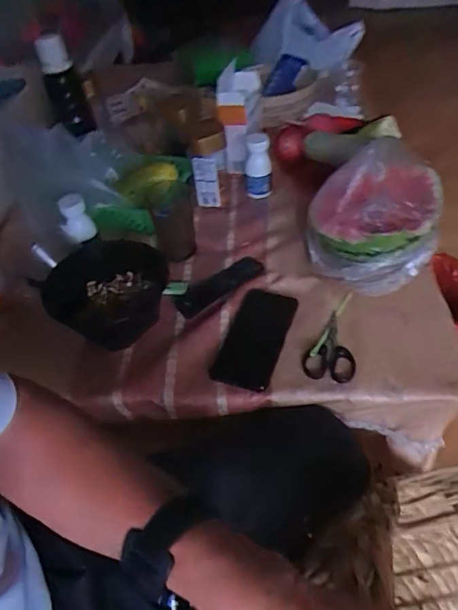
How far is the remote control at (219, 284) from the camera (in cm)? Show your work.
Edge pixels: (177, 310), (259, 261)
Physical size across the line of sight ≈ 14.5 cm
Apparent size = sqrt((259 - 177)^2 + (310 - 261)^2) = 96 px
Focal length ≈ 480 px
Depth = focal length * physical size / apparent size = 480 * 14.5 / 96 = 72.5 cm
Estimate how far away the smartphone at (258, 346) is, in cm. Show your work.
Edge pixels: (270, 292), (236, 386)
Physical size across the line of sight ≈ 13.8 cm
Apparent size = sqrt((270 - 236)^2 + (386 - 292)^2) = 100 px
Depth = focal length * physical size / apparent size = 480 * 13.8 / 100 = 66.2 cm
